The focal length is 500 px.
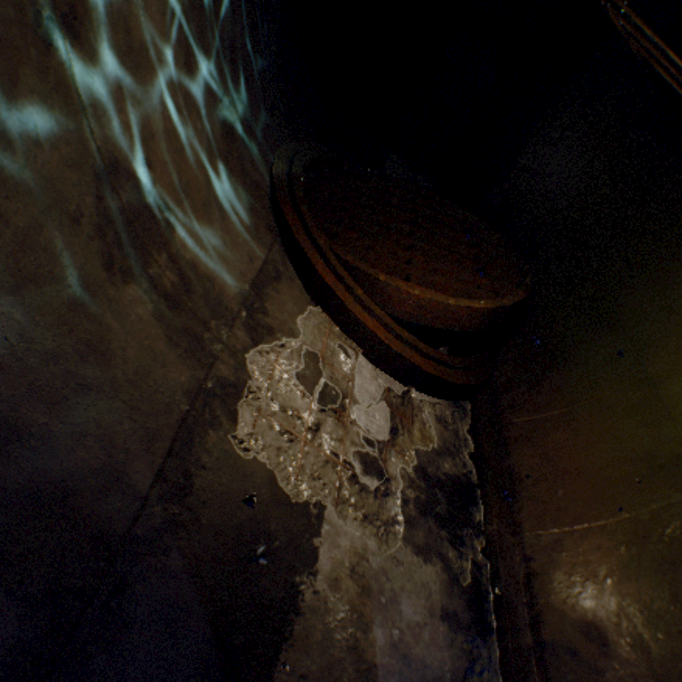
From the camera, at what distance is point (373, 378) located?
405 centimetres

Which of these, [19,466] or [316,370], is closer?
[19,466]

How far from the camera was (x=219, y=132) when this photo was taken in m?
3.75

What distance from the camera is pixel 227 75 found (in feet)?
13.2

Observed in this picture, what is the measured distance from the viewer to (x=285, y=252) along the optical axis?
4.13m

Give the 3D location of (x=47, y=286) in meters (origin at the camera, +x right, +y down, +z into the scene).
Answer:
(-1.12, -0.19, 2.01)

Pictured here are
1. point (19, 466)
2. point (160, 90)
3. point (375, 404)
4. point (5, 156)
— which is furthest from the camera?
point (375, 404)

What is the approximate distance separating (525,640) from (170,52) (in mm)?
4323

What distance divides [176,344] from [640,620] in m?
3.34

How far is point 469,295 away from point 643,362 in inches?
68.8

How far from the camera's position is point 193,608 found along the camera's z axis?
207 cm

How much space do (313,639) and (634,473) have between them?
2832 mm

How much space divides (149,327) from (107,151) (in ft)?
2.69

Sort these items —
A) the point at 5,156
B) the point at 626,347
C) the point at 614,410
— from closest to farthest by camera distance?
the point at 5,156 < the point at 614,410 < the point at 626,347

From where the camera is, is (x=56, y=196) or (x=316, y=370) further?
(x=316, y=370)

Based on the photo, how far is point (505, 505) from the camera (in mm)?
4039

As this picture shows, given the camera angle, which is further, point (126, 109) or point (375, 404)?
point (375, 404)

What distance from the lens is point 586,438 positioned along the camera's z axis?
4.21 m

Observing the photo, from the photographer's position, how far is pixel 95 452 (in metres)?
2.00

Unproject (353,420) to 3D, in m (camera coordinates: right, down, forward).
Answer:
(0.10, 0.59, 3.53)

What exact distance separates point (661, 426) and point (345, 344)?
8.58 feet

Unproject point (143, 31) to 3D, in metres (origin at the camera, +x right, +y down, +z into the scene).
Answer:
(-1.00, -1.57, 2.79)

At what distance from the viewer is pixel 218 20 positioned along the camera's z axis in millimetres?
3826
